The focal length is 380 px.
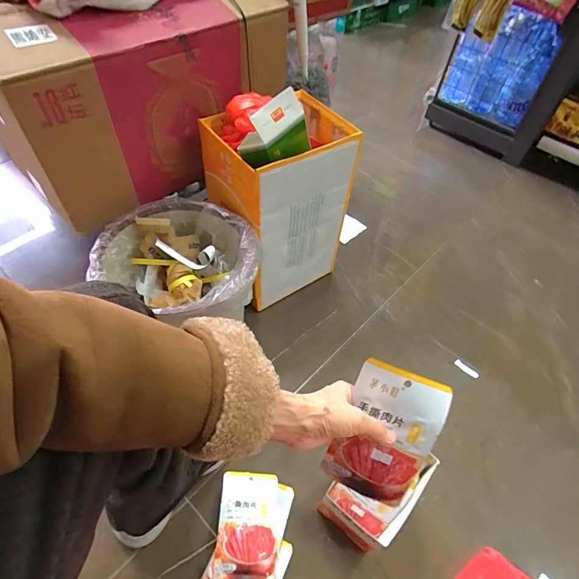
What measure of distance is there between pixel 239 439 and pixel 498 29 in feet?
4.356

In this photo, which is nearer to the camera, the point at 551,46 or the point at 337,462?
the point at 337,462

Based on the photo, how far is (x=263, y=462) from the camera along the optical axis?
0.720 m

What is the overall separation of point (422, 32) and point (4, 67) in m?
2.351

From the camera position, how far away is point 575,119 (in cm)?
112.6

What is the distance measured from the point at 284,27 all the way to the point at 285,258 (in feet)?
1.514

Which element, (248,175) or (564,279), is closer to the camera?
(248,175)

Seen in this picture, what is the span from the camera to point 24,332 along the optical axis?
24.2 cm

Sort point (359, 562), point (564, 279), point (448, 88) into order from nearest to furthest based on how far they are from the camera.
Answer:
point (359, 562) < point (564, 279) < point (448, 88)

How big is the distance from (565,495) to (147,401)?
0.790m

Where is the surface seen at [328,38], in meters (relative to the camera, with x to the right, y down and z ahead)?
(0.093, -0.593, 0.900)

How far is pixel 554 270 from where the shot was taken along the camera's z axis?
105.0 cm

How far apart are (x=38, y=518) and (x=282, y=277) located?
63.1 centimetres

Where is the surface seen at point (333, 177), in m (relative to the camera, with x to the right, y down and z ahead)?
(0.082, -0.211, 0.715)

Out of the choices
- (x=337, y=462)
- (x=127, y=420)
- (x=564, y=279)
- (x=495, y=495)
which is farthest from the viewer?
(x=564, y=279)

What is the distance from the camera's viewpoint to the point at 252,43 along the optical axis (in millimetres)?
712

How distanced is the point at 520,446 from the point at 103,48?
1.029 m

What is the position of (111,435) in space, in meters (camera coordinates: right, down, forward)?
(-0.133, 0.110, 0.287)

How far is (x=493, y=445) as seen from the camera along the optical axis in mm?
776

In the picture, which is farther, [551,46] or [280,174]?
[551,46]

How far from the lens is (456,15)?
111.7 cm

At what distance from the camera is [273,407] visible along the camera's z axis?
0.338 m

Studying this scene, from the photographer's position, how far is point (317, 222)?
2.668 feet
